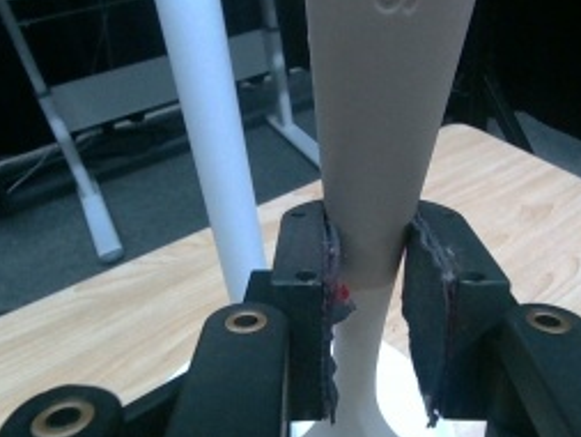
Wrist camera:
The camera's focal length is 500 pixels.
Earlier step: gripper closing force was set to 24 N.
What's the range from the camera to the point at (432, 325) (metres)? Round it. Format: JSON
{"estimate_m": 0.08}
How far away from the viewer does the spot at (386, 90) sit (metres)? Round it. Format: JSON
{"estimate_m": 0.07}
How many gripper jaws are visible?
There are two gripper jaws.
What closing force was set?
24 N
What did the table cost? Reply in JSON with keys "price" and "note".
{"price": null, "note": "The photo can't show what the table cost."}
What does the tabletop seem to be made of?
It seems to be made of light wood or a wood-look laminate.
